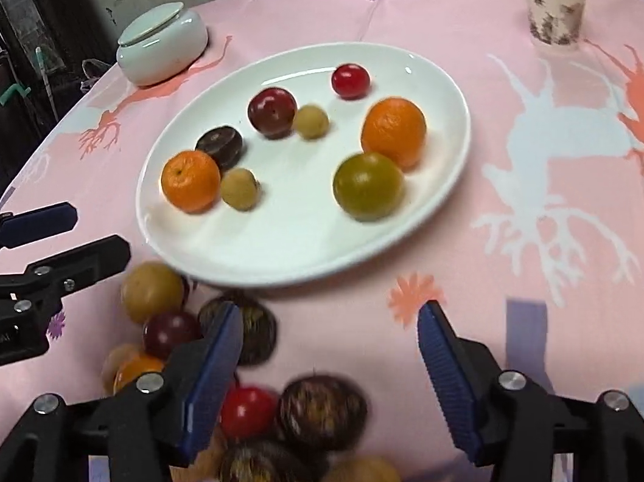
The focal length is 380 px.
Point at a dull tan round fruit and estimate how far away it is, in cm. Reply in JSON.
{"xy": [240, 186], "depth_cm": 25.0}
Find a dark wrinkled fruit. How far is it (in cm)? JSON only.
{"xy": [321, 414], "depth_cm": 15.5}
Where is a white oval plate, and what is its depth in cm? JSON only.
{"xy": [297, 236], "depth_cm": 23.9}
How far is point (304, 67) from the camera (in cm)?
34.4
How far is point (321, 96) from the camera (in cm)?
32.6
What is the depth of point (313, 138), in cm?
29.5
